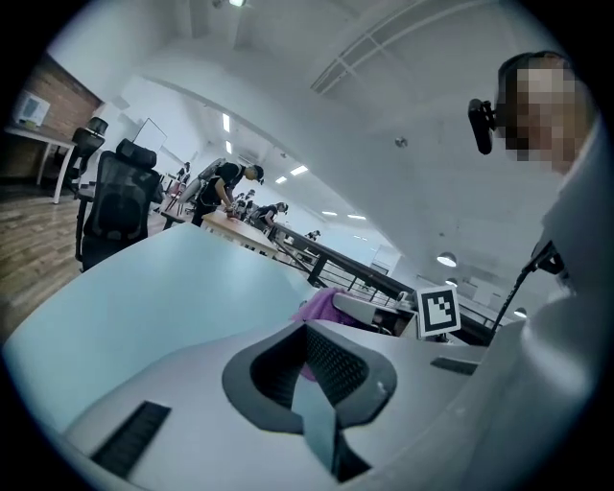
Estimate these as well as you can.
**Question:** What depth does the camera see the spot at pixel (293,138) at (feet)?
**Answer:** 6.4

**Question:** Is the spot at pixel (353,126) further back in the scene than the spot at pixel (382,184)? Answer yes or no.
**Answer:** no

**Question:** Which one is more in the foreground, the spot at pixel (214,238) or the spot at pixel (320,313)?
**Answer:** spot at pixel (320,313)

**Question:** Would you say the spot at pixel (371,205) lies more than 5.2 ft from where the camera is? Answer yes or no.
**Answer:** yes

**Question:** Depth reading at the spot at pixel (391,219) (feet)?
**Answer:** 10.5

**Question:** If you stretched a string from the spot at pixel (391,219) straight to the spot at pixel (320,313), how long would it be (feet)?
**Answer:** 12.2

